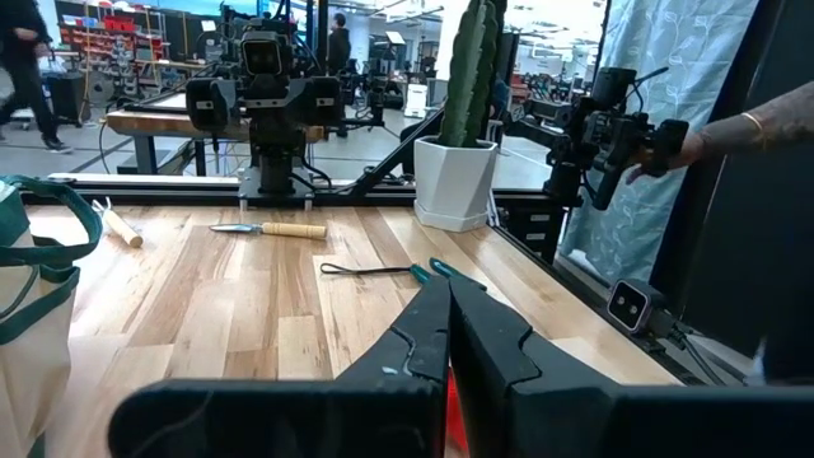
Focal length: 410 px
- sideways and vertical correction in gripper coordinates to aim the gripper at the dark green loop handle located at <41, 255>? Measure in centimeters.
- The gripper should go 21.9 centimeters left and 3.5 centimeters down.
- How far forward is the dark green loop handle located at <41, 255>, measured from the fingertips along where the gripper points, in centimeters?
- 11.5 centimeters in the pointing direction.
